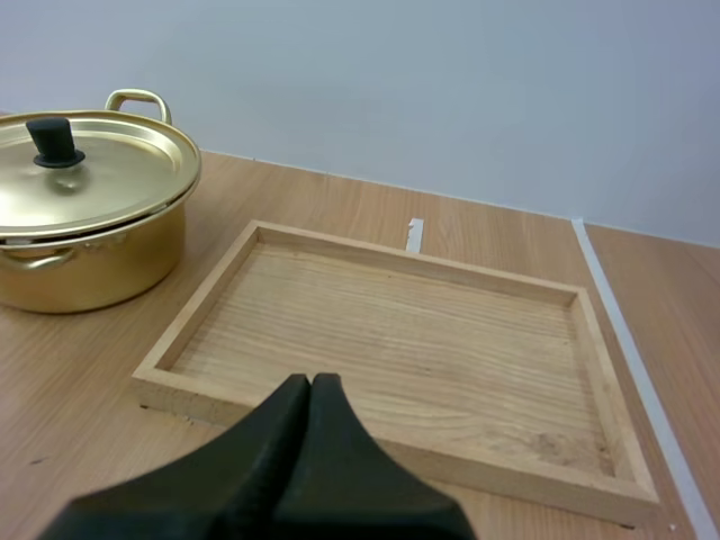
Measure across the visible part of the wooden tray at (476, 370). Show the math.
Actual size ≈ 26.2 cm
Edges: (183, 307), (627, 411)
Size in the image = √((627 − 183)² + (411 − 307)²) = 456 px
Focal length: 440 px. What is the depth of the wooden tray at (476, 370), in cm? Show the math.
Depth = focal length × actual size / size in the image = 440 × 26.2 / 456 = 25.3 cm
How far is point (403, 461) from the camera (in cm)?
21.7
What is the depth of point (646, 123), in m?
0.38
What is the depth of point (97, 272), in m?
0.26
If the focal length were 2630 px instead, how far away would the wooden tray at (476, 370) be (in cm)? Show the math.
Depth = focal length × actual size / size in the image = 2630 × 26.2 / 456 = 151.1 cm
